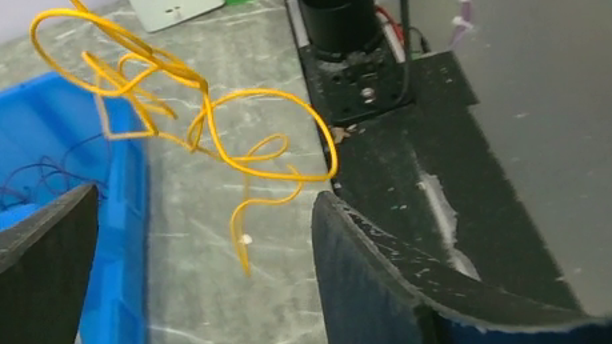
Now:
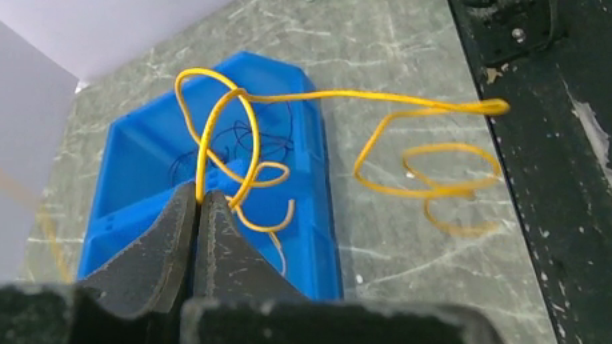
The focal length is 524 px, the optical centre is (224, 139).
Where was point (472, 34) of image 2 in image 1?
[321, 88]
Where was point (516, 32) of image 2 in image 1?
[366, 92]
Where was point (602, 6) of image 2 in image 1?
[447, 76]
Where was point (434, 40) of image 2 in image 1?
[280, 91]
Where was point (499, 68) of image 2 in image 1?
[346, 128]
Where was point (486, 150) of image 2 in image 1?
hidden
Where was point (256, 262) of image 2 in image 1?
on the gripper
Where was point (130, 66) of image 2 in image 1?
out of view
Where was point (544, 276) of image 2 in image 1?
out of view
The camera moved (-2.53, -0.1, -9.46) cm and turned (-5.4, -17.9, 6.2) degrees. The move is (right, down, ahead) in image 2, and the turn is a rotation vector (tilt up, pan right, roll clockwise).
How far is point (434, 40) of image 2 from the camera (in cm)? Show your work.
In image 1: (280, 91)
Lens distortion: small
With the camera's turn undone = (280, 91) rotated by (5.4, 17.9, -6.2) degrees = (450, 18)
Shift in y = 18 - 40 = -22 px
Pixels from centre = 18 - 139 = -121 px
Depth = (focal length * move down - pixels from centre * move ahead) / shift = (524 * (-0.1) - (-121) * (-9.46)) / (-22) = (-52.4 - 1144.66) / (-22) = -1197.06 / (-22) = 54.4 cm
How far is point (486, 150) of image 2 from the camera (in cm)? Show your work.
In image 1: hidden, so can't triangulate
Depth by eye ~ 44.4 cm
